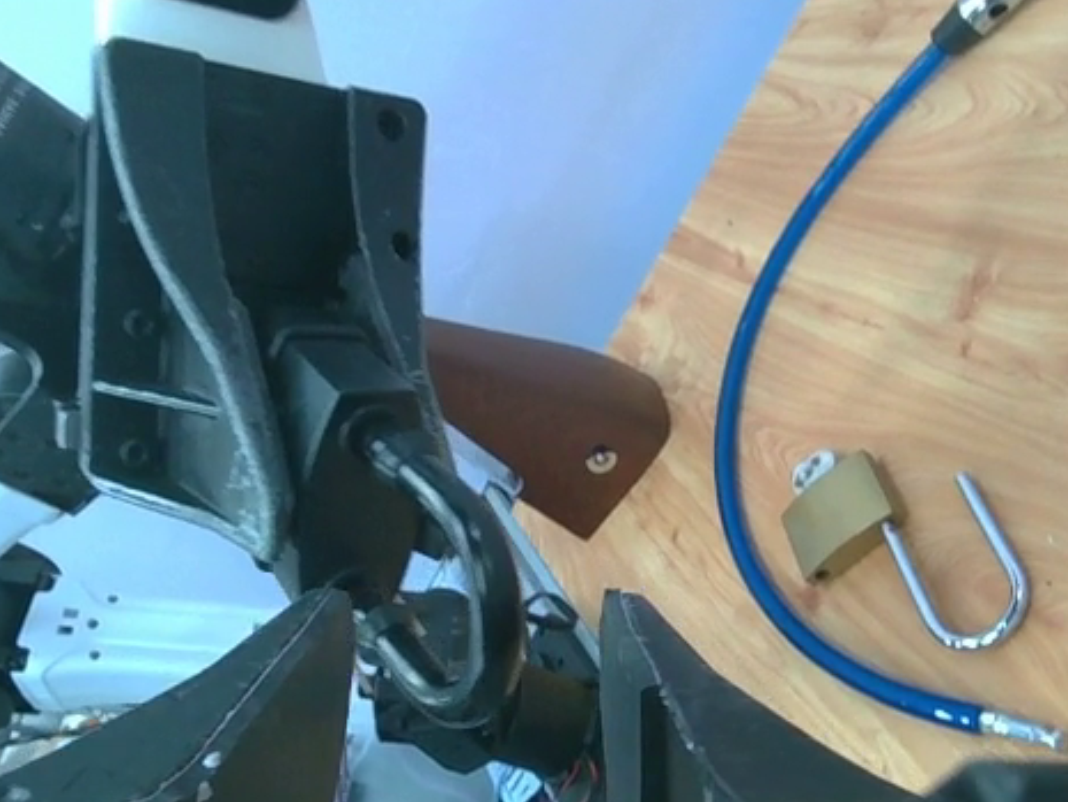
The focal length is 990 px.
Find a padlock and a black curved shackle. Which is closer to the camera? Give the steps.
Padlock: at (839, 509), depth: about 48.0 cm
Black curved shackle: at (488, 669), depth: about 15.8 cm
Comparison: 15.8 < 48.0
Answer: black curved shackle
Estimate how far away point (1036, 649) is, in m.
0.383
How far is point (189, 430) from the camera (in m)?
0.218
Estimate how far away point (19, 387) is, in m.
0.347
